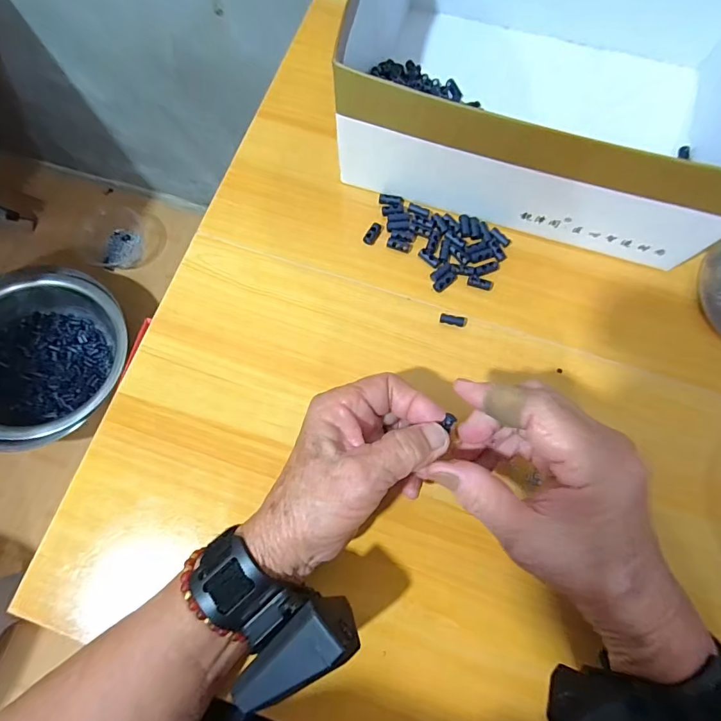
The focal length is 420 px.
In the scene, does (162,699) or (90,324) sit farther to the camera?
(90,324)

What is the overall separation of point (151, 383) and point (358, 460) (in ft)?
0.610

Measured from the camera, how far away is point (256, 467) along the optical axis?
1.003 feet

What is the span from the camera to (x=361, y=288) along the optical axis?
341 mm

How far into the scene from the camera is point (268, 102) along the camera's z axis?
1.279 feet

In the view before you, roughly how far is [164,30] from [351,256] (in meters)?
0.462

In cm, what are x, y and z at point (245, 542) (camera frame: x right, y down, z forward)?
(-6.2, 9.8, 22.7)

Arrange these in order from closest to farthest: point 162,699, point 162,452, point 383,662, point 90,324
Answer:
point 162,699
point 383,662
point 162,452
point 90,324

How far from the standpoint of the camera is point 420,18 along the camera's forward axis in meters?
0.412

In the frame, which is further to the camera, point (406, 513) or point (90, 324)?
point (90, 324)

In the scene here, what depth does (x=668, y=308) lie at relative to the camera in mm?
337

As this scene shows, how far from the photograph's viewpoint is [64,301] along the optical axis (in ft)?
2.686

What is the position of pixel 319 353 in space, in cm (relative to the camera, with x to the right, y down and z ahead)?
(-3.2, -0.5, 32.5)

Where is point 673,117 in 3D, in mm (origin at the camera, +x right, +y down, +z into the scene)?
(279, -216, 376)

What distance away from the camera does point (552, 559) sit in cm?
20.5

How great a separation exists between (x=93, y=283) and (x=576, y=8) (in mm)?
812

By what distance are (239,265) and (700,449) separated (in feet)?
1.236

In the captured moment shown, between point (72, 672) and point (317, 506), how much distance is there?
15.4 cm

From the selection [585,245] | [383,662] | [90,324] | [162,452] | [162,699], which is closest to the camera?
[162,699]

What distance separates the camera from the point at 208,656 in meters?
0.230

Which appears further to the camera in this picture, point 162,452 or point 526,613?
point 162,452

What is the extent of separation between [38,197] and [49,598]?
0.982 metres

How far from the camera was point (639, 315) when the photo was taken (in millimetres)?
336
